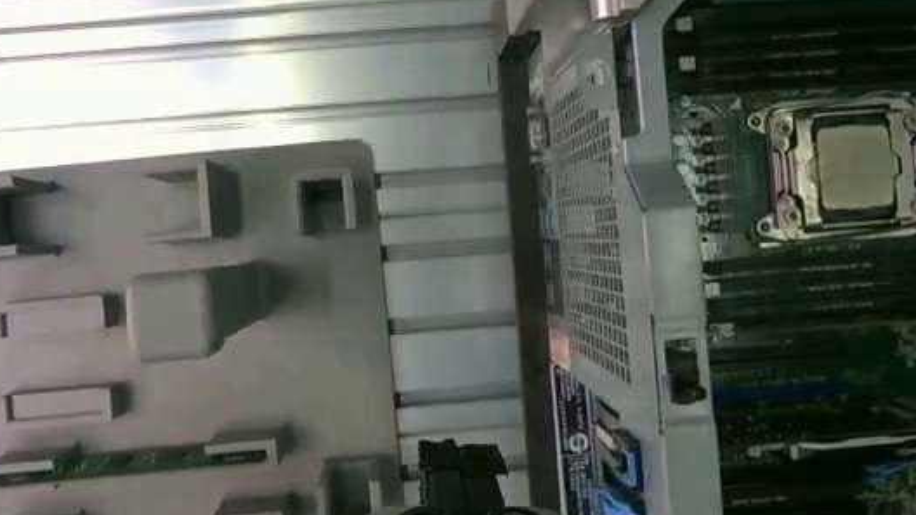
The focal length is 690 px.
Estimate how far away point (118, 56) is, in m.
0.376
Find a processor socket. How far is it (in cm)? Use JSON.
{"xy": [847, 156], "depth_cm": 35.5}
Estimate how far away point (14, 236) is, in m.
0.363
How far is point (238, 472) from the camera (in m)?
0.360
